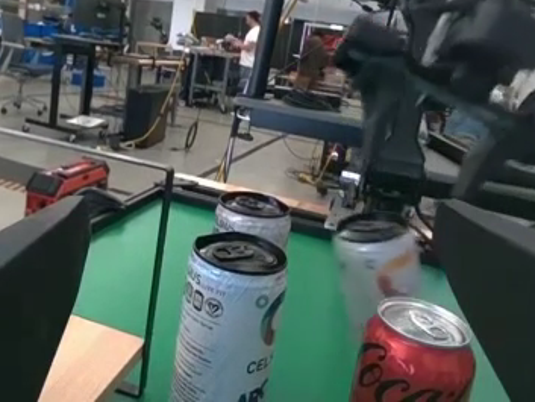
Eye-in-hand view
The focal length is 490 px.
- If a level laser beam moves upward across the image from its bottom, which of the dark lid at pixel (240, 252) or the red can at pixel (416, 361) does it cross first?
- the red can
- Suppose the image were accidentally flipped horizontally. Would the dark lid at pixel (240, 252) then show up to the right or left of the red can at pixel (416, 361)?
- right
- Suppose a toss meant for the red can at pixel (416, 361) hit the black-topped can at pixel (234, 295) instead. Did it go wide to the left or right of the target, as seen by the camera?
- left
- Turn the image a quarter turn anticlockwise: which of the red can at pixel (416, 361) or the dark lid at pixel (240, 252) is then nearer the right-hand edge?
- the red can
